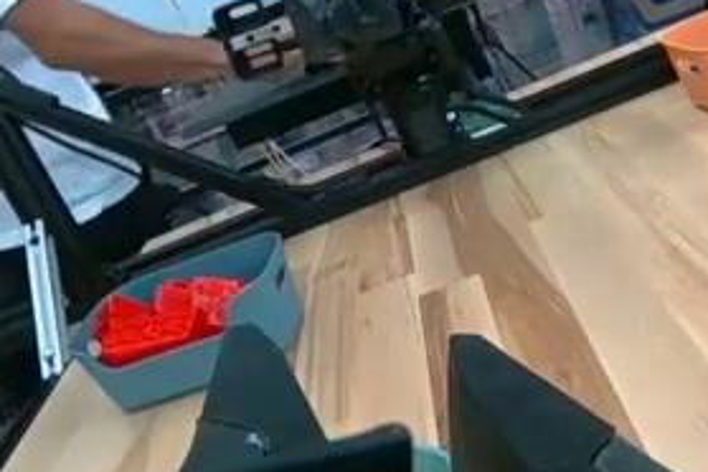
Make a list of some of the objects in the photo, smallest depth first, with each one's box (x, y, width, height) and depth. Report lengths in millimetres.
1. gray-blue plastic bin: [71, 233, 234, 178]; 554 mm
2. red plastic block: [102, 310, 109, 58]; 564 mm
3. red plastic block: [193, 277, 53, 53]; 572 mm
4. red plastic block: [152, 282, 43, 30]; 597 mm
5. red plastic block: [94, 294, 58, 49]; 610 mm

